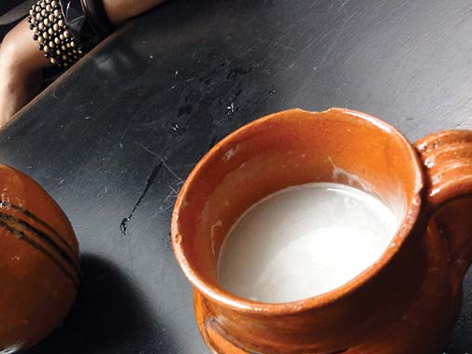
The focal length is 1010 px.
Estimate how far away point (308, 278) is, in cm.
40.0
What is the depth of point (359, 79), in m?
0.546
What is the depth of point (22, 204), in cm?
48.3
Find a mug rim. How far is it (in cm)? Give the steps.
Pixel: (322, 296)
Endpoints: (180, 266), (421, 171)
Size in the image = √((421 - 180)² + (266 - 171)²) = 259 px
Physical size ≈ 9.1 cm
Distance from the camera = focal length × physical size / size in the image = 1010 × 9.1 / 259 = 35.5 cm
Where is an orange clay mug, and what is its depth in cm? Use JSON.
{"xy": [374, 304], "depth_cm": 36.1}
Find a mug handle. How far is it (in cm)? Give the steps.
Pixel: (465, 193)
Endpoints: (454, 130), (458, 287)
Size in the image = √((458 - 454)² + (287 - 130)²) = 157 px
Physical size ≈ 5.6 cm
Distance from the camera = focal length × physical size / size in the image = 1010 × 5.6 / 157 = 36.0 cm
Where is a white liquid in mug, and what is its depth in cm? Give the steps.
Pixel: (304, 243)
Endpoints: (218, 273), (392, 213)
Size in the image = √((392 - 218)² + (273 - 213)²) = 184 px
Physical size ≈ 7.5 cm
Distance from the camera = focal length × physical size / size in the image = 1010 × 7.5 / 184 = 41.2 cm
